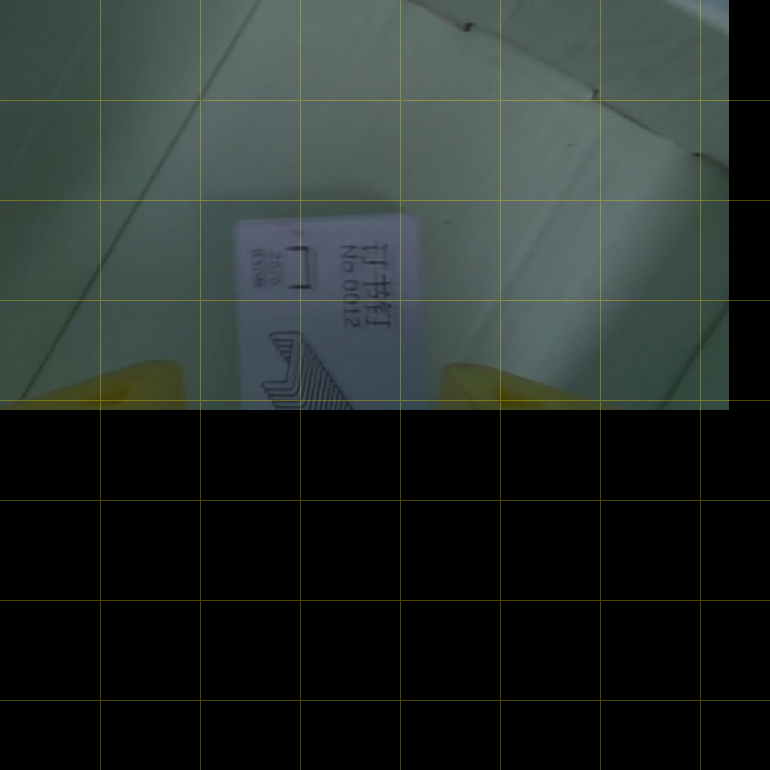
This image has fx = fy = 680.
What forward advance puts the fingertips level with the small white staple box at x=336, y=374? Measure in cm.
1.2 cm
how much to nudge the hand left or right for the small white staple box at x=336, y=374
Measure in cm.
0.4 cm right
